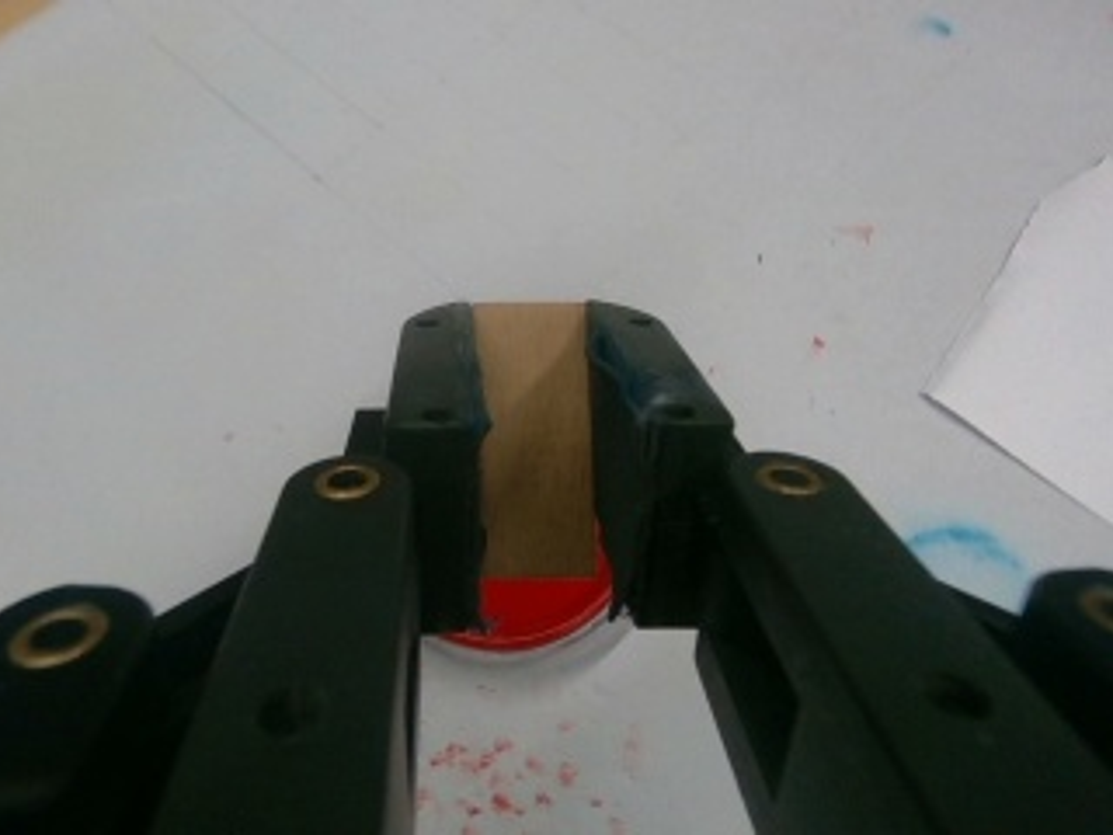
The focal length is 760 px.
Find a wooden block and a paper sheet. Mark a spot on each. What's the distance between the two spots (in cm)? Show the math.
Wooden block: pixel (530, 335), depth: about 10.6 cm
Paper sheet: pixel (1079, 374), depth: about 21.7 cm
Difference across the image: about 16.5 cm
Depth difference = 21.7 - 10.6 = 11.1 cm
Total distance = sqrt(difference across the image^2 + depth difference^2) = sqrt(16.5^2 + 11.1^2) = 19.9 cm
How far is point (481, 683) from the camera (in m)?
0.20
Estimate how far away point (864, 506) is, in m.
0.07
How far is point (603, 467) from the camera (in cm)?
9.8
